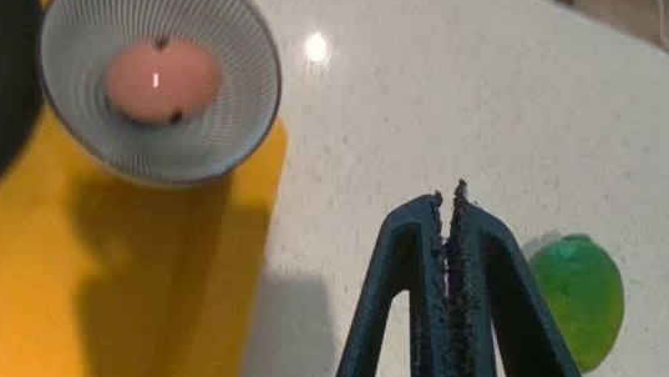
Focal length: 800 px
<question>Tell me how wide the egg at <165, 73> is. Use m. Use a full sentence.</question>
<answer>In reality, the egg at <165, 73> is 0.056 meters wide.</answer>
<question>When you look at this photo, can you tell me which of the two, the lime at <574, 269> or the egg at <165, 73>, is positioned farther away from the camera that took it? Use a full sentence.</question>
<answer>Between the lime at <574, 269> and the egg at <165, 73>, the more distant from the lens is the lime.</answer>
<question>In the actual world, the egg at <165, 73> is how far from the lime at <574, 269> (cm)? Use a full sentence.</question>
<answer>The estimated distance from the lime at <574, 269> to the egg at <165, 73> is 25.2 centimeters.</answer>
